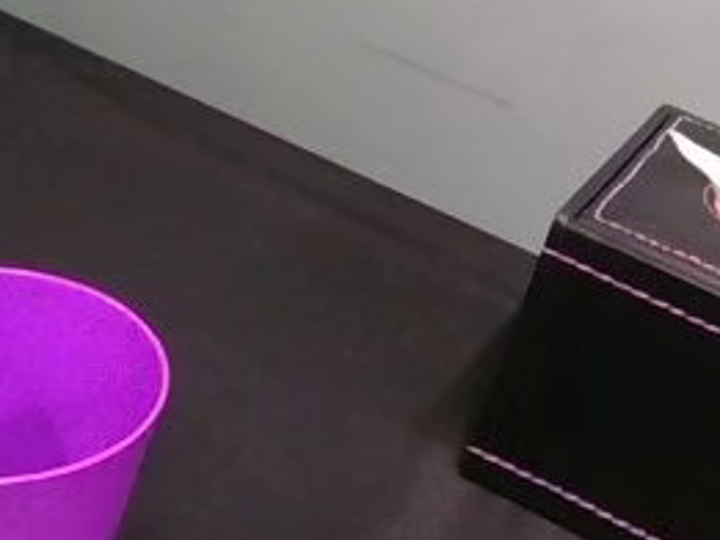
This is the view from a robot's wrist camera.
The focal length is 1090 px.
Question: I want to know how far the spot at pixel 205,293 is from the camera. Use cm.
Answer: About 39.3 cm.

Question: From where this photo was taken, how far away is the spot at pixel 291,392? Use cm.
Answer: About 35.9 cm.

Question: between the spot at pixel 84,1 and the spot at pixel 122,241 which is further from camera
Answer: The spot at pixel 84,1.

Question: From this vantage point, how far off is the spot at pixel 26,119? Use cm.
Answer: About 46.5 cm.

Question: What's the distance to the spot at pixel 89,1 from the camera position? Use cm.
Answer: About 86.1 cm.

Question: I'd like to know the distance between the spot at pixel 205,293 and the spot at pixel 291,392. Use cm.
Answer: About 5.6 cm.

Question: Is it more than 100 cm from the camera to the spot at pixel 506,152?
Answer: Nope.

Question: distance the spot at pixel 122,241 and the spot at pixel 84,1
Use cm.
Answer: About 51.2 cm.

